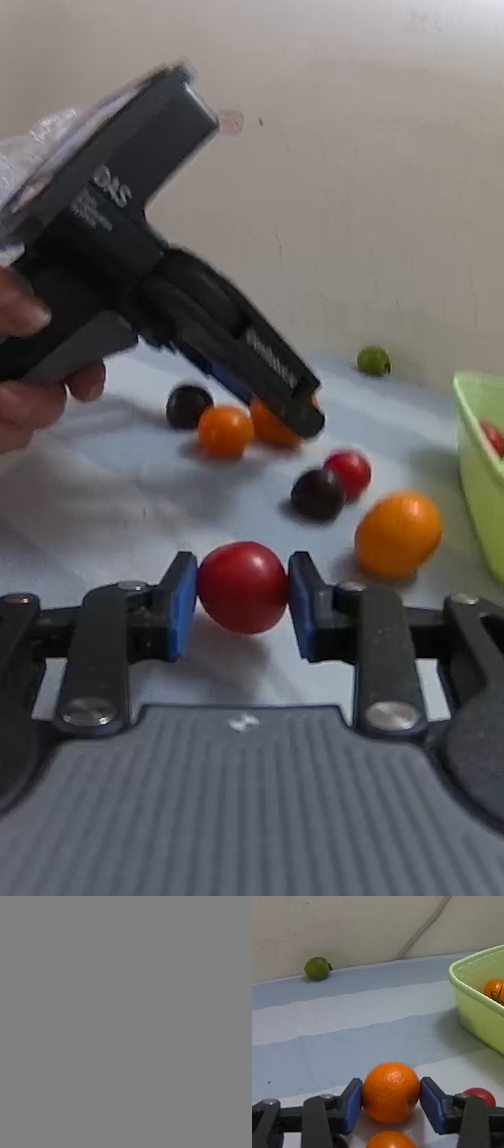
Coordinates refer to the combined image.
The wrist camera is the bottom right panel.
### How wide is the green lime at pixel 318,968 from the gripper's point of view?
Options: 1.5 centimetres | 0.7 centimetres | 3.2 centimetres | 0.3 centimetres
3.2 centimetres

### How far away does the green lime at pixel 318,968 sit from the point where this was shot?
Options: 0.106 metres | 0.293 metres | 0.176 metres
0.293 metres

